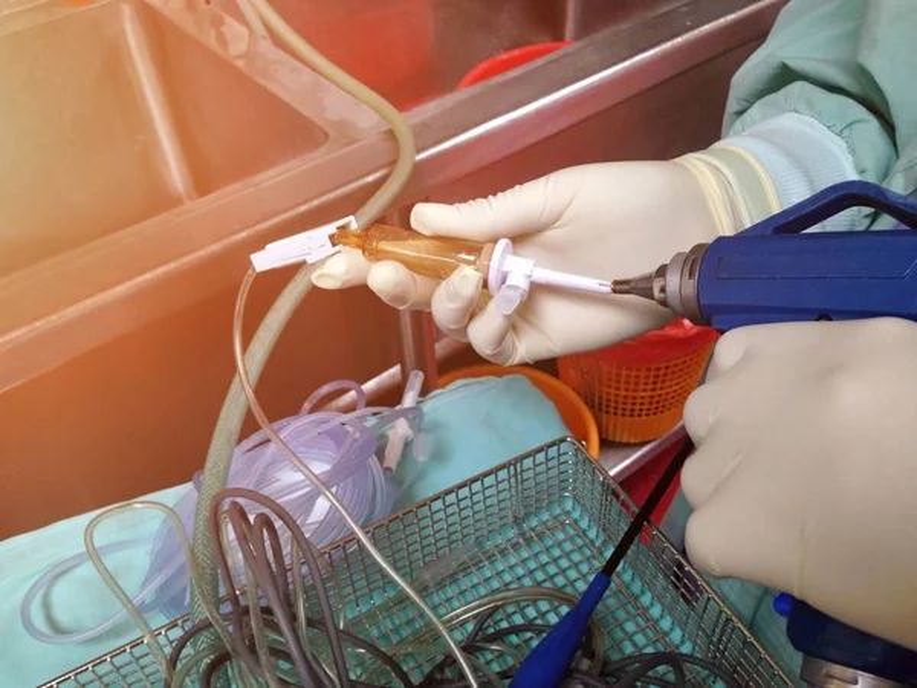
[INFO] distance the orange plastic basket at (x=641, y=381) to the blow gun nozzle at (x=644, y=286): 31 cm.
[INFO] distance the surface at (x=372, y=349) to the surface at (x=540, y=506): 24 cm.
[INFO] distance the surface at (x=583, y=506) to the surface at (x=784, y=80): 28 cm.
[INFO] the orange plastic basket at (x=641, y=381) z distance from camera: 87 cm.
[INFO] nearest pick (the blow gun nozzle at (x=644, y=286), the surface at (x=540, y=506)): The blow gun nozzle at (x=644, y=286).
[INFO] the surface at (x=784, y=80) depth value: 71 cm.
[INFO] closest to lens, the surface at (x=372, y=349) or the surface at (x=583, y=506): The surface at (x=583, y=506).
